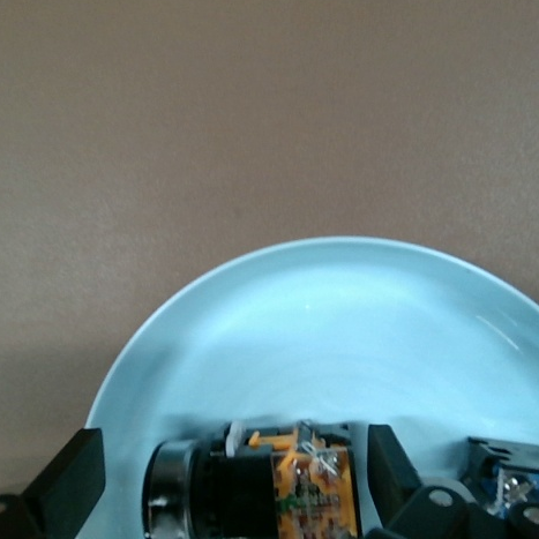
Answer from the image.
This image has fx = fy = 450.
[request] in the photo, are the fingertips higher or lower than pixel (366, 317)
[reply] lower
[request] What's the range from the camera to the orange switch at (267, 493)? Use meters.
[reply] 0.136
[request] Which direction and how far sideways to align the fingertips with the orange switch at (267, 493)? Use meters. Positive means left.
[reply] -0.011
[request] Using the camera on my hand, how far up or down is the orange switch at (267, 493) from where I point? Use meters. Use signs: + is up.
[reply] -0.005
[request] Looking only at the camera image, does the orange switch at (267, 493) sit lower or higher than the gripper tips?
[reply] lower
